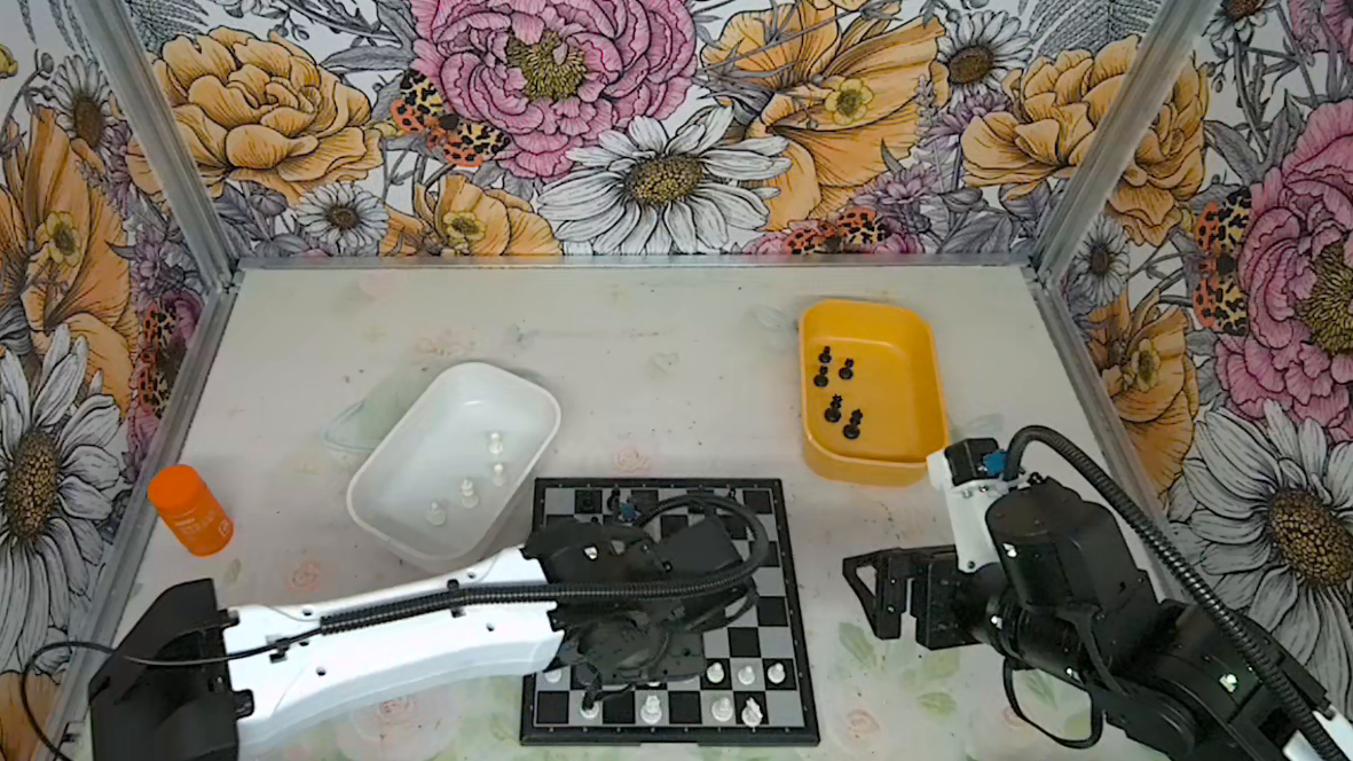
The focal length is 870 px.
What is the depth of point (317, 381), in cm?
111.5
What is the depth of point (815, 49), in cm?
104.3
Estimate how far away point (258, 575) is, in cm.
94.3
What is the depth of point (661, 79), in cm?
107.0
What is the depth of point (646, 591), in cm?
58.3
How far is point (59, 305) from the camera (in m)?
0.914
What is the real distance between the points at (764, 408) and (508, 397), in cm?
32.4
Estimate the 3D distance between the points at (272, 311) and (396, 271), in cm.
18.0
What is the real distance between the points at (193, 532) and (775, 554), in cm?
61.8
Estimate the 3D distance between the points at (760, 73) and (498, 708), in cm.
77.6
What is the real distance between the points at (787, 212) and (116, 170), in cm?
86.2
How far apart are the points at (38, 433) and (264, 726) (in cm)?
61.1
